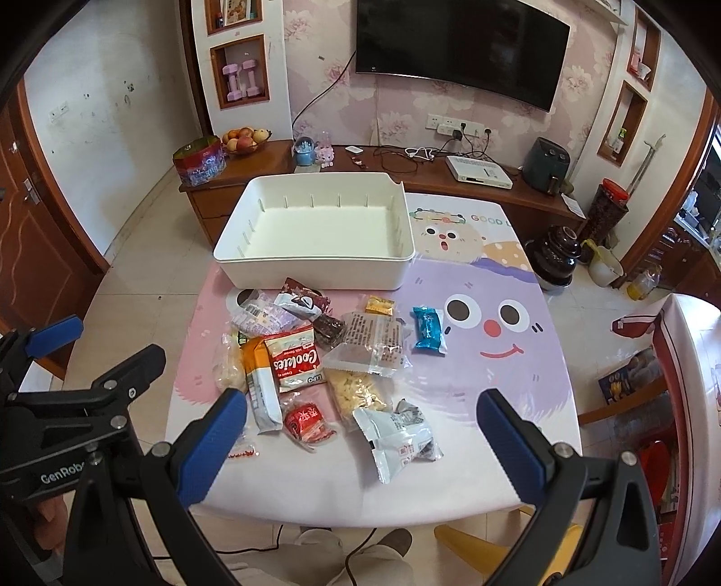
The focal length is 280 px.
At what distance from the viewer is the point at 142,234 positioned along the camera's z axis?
61.02 inches

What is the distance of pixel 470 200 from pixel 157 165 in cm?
261.9

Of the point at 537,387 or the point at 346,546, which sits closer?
the point at 537,387

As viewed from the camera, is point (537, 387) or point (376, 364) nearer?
point (376, 364)

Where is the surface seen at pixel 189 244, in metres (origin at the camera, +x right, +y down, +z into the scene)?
(-1.075, -0.410, 1.452)

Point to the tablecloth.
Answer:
[517,405]

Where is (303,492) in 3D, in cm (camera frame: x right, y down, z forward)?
(-7.3, 22.9, 28.9)

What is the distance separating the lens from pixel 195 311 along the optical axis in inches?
16.91

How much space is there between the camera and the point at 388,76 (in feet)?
3.32

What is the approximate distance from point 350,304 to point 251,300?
157 mm

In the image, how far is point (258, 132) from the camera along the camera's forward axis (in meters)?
1.06

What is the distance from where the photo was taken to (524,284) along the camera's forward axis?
1.554ft

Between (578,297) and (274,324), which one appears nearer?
(274,324)

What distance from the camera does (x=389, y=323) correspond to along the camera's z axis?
1.206 ft

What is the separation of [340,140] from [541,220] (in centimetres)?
123.0

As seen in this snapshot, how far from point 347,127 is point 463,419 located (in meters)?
1.51

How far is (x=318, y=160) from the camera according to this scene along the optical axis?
48.56 inches

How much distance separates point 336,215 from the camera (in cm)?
56.1
